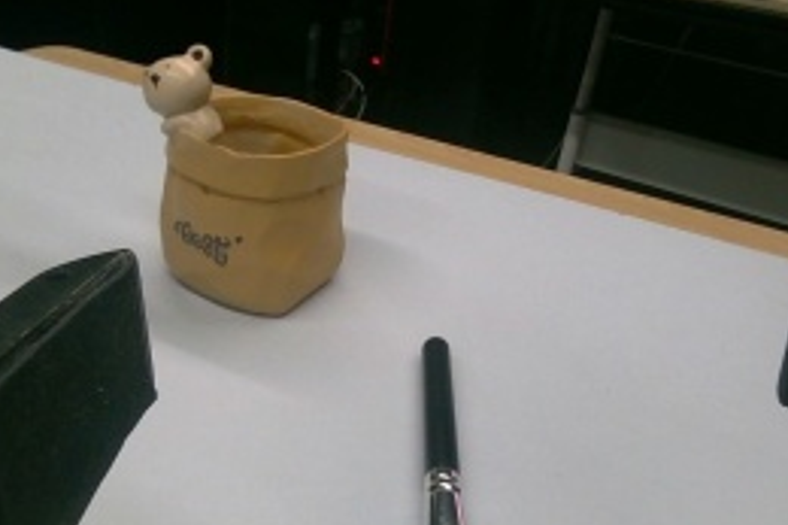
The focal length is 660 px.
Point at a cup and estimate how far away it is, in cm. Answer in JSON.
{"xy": [253, 207], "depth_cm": 26.3}
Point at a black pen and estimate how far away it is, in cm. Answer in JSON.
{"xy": [437, 453], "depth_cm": 21.9}
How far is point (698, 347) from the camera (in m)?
0.30
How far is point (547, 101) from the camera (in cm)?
173.1
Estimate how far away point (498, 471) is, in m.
0.23
